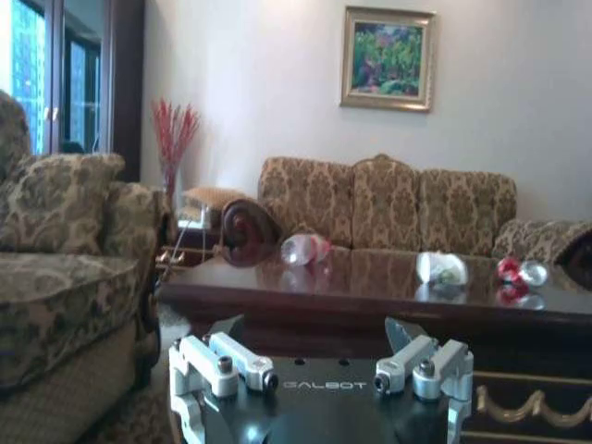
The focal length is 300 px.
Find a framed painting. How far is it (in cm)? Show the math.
Position in the image: (387, 59)
Edge pixels: (343, 56), (435, 62)
Size in the image = sqrt((435 - 343)^2 + (62 - 56)^2) = 92 px
Real size: about 82.1 cm
Distance = focal length * real size / size in the image = 300 * 82.1 / 92 = 267.7 cm
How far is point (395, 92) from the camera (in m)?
2.69
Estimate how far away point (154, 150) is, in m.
2.73
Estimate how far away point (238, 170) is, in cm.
272.9
